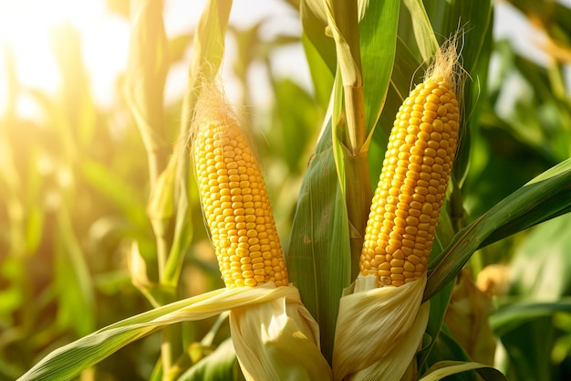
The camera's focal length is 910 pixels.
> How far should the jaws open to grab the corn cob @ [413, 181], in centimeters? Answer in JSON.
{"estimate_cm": 4.3}
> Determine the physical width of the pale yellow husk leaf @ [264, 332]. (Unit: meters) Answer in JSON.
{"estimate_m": 0.067}
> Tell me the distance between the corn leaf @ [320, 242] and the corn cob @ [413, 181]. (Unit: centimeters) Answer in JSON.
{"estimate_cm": 10.4}
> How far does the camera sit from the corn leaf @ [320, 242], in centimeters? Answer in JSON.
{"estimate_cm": 66.7}
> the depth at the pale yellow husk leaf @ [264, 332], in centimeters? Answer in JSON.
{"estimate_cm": 62.1}
